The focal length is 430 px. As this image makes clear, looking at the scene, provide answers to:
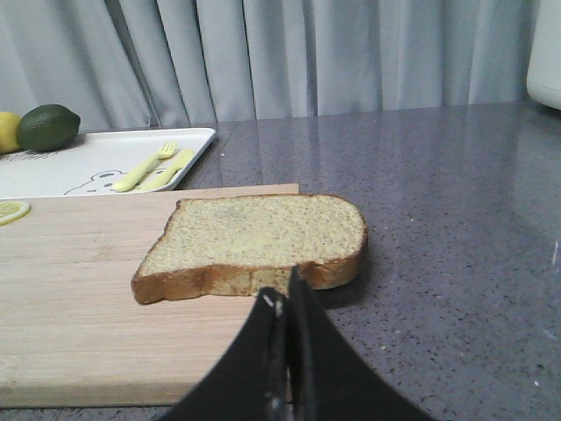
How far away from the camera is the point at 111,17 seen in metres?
0.70

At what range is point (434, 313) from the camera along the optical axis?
0.25 meters

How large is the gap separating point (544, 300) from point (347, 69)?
1.791 feet

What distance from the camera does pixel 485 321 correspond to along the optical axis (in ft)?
0.80

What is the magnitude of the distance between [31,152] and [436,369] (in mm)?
650

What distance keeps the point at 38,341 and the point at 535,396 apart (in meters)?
0.25

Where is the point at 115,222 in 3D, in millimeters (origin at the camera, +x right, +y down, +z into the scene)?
(-138, 19, 368)

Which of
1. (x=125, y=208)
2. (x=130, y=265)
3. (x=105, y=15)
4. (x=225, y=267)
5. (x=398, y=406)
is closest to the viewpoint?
(x=398, y=406)

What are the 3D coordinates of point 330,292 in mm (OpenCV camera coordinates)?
(34, 59, 278)

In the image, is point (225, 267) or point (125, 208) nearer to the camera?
point (225, 267)

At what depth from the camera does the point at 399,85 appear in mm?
716

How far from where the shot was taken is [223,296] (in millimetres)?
259

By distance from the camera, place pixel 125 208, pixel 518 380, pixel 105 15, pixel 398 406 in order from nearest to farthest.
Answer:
pixel 398 406 < pixel 518 380 < pixel 125 208 < pixel 105 15

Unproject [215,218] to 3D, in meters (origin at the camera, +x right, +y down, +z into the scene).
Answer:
(-0.046, 0.013, 0.314)

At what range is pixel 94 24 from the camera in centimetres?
71.1

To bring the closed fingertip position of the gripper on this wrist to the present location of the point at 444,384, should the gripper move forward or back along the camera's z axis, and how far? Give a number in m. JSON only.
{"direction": "forward", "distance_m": 0.089}

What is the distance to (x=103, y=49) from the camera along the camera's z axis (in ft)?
2.38

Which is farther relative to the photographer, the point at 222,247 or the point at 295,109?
the point at 295,109

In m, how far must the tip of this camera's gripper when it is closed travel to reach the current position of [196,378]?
0.11

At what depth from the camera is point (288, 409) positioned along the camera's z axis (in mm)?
117

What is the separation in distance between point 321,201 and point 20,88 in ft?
2.25

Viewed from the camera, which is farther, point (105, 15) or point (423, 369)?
point (105, 15)

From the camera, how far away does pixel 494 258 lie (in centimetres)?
30.0

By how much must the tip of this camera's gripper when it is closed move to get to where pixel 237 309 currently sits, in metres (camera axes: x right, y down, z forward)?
(-0.026, 0.030, 0.129)

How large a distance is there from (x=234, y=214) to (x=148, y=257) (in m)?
0.07

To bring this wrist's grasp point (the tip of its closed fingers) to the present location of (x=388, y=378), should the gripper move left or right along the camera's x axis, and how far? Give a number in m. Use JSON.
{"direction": "right", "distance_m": 0.051}

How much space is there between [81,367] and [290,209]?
16.6cm
